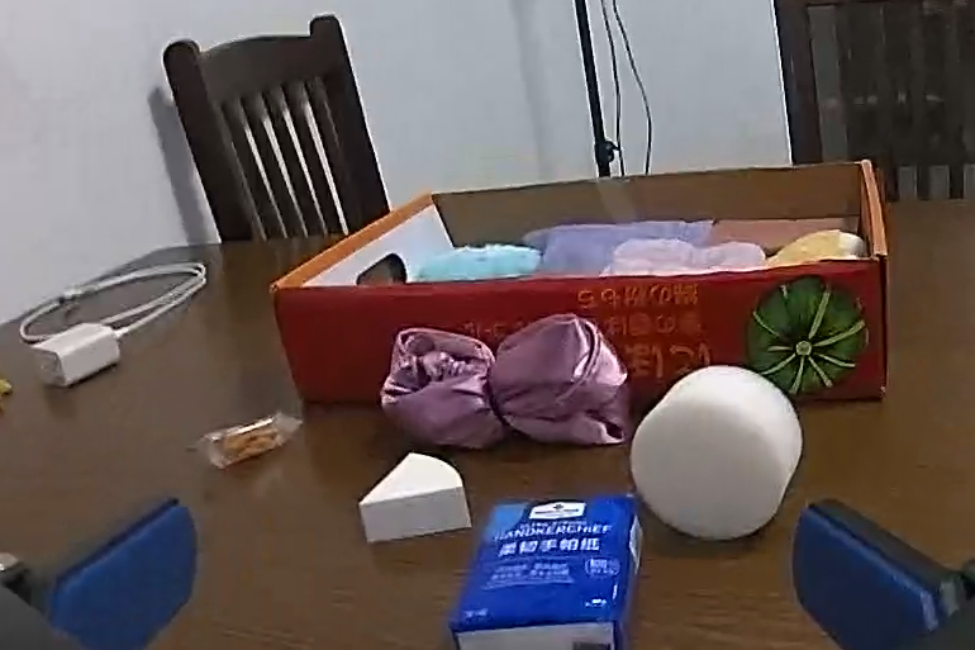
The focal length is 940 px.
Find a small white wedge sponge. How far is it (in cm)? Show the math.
Position in the image: (414, 497)
Opposite edges: (360, 504), (464, 487)
Size in pixels = √((464 - 360)² + (504 - 487)²) = 105 px
True size ≈ 4.4 cm
Distance from the camera = focal length · true size / size in pixels = 940 · 4.4 / 105 = 39.4 cm
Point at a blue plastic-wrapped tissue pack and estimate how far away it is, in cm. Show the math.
Position in the image: (550, 589)
Opposite edges: (461, 587), (634, 589)
Size in pixels = √((634 - 461)² + (589 - 587)²) = 173 px
True size ≈ 5.6 cm
Distance from the camera = focal length · true size / size in pixels = 940 · 5.6 / 173 = 30.4 cm
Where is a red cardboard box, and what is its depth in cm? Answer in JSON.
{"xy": [585, 317], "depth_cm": 45.4}
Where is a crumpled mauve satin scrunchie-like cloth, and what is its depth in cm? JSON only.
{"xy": [505, 383], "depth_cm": 43.3}
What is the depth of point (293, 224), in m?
1.23
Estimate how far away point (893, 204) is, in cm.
73.1
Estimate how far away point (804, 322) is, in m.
0.42
